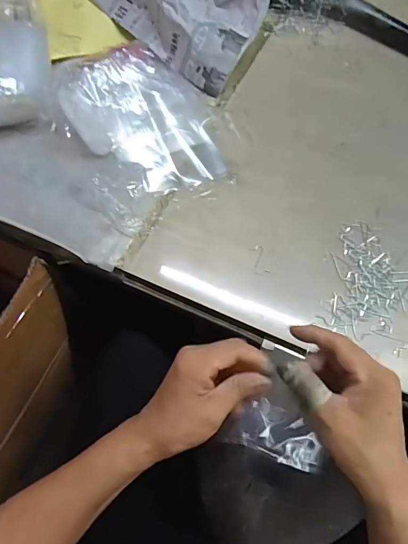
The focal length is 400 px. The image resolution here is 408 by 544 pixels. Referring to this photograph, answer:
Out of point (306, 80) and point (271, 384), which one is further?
point (306, 80)

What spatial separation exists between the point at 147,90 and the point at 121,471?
1.524 ft

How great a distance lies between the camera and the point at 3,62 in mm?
526

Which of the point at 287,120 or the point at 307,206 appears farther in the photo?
the point at 287,120

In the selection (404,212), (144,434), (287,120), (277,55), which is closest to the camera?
(144,434)

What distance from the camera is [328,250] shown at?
439mm

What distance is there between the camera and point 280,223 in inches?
18.06

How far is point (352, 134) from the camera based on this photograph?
0.519 m

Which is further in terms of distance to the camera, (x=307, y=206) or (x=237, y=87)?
(x=237, y=87)

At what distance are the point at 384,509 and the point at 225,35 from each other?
1.845ft

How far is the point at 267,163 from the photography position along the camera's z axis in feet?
1.649

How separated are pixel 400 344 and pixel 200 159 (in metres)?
0.312

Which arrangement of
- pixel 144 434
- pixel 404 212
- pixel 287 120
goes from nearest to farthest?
pixel 144 434 → pixel 404 212 → pixel 287 120

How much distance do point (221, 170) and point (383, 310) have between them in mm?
248

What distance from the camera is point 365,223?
45.2 cm

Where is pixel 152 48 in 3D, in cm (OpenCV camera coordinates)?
(-7.5, -32.6, 57.8)

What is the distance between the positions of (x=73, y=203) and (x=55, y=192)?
0.031m

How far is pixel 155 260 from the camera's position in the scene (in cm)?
44.8

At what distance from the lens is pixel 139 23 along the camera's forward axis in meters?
0.597

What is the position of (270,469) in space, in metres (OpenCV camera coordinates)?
(0.174, 0.515, 1.035)

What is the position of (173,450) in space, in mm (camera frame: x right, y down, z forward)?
(-25, 144, 321)

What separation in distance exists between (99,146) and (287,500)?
0.971 metres

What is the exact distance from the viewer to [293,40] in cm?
61.0
